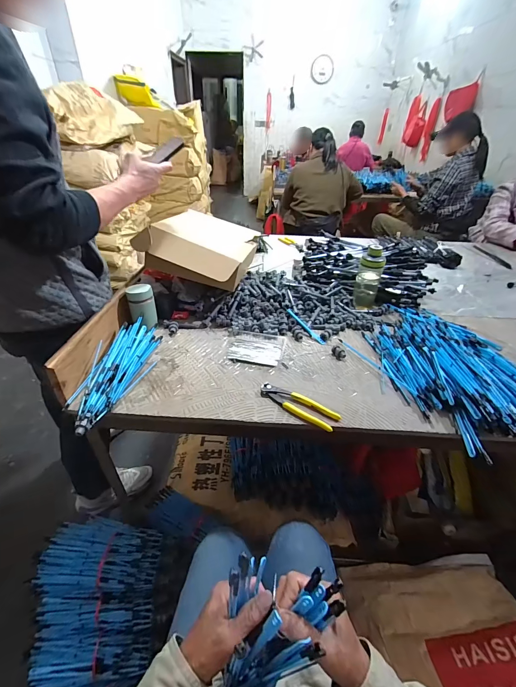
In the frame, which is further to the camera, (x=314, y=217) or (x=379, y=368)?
(x=314, y=217)

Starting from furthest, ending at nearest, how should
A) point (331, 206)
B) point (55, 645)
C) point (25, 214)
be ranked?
1. point (331, 206)
2. point (55, 645)
3. point (25, 214)

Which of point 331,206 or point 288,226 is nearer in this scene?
point 331,206

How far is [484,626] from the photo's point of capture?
0.74m

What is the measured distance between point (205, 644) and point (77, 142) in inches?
101.14

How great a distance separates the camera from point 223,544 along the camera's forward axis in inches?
22.98

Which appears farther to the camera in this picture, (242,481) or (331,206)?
(331,206)

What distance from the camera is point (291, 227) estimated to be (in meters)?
2.06

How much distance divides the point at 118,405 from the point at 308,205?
68.85 inches

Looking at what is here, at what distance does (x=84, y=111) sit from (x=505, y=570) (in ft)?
10.52

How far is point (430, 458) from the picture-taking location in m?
1.06

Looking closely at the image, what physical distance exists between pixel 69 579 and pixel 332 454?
741mm

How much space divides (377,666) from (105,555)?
2.164 feet

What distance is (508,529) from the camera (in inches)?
39.52

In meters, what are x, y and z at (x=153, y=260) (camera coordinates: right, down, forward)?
(-0.282, -0.225, 0.830)

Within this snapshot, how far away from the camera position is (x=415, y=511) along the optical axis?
3.357ft

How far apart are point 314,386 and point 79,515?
39.72 inches

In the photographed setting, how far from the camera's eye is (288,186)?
77.82 inches

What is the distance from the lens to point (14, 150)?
476mm

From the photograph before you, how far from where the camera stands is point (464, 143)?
66.51 inches

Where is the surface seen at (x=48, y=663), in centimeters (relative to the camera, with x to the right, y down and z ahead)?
(-47.9, 73.1, 68.9)

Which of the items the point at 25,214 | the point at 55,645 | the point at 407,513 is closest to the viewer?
the point at 25,214

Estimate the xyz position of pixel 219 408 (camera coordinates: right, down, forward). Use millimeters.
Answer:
(-77, 129, 605)
